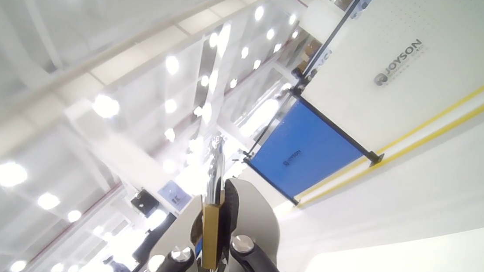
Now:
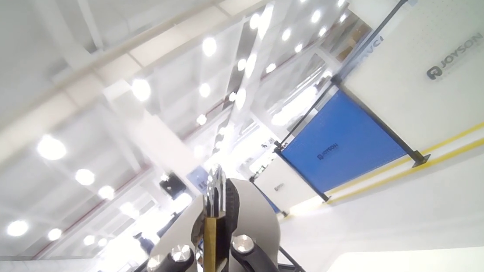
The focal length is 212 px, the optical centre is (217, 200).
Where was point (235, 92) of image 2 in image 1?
[201, 106]
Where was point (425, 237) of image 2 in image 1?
[389, 229]
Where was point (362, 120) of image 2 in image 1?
[321, 127]
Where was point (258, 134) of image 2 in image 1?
[226, 146]
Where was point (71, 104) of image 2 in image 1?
[30, 126]
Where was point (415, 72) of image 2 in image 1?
[364, 79]
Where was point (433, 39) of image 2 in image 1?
[377, 49]
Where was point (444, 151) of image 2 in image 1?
[396, 150]
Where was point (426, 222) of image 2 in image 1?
[388, 215]
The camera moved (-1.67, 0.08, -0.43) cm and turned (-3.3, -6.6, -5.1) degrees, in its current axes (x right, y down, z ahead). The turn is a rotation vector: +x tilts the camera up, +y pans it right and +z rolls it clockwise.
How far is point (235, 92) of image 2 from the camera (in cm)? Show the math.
In image 1: (201, 106)
Lens distortion: small
Corrected for the turn = (201, 106) rotated by (3.3, 6.6, 5.1) degrees = (235, 91)
Disparity in y = 91 − 92 = -1 px, too small to triangulate
Depth ≈ 695.1 cm
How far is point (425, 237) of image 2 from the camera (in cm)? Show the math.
In image 1: (389, 229)
Lens distortion: too large to triangulate
Depth ≈ 126.5 cm
